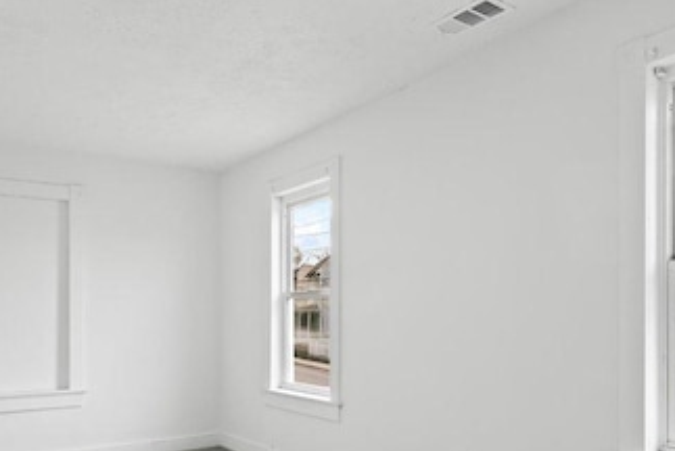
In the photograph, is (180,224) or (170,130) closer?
(170,130)

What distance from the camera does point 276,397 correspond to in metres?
5.09

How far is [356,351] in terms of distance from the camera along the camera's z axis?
4317 mm

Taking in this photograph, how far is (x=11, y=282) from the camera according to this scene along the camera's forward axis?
200 inches

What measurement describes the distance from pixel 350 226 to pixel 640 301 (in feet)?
7.02

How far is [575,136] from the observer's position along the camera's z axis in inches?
121

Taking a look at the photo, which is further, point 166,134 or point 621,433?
point 166,134

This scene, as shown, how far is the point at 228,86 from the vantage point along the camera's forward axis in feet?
13.4

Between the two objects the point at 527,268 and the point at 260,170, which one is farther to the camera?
the point at 260,170

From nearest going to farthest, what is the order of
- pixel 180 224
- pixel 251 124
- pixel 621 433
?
1. pixel 621 433
2. pixel 251 124
3. pixel 180 224

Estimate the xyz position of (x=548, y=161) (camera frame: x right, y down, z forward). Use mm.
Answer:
(995, -287, 3186)

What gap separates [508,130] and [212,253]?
3.48m

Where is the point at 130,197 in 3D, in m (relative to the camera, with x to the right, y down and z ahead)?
(-1.82, -0.23, 5.73)

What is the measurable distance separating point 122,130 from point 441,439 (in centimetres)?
321

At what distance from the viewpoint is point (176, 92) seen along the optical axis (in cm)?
416

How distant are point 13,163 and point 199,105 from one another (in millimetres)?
1898

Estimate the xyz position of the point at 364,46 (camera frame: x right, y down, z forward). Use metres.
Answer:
(0.14, -0.92, 3.58)

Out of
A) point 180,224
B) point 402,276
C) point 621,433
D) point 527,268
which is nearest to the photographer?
point 621,433

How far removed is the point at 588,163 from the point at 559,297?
61 cm

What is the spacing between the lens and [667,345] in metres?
2.70

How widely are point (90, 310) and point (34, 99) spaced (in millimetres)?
1911

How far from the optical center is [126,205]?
18.7 feet

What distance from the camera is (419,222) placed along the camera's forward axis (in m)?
3.91
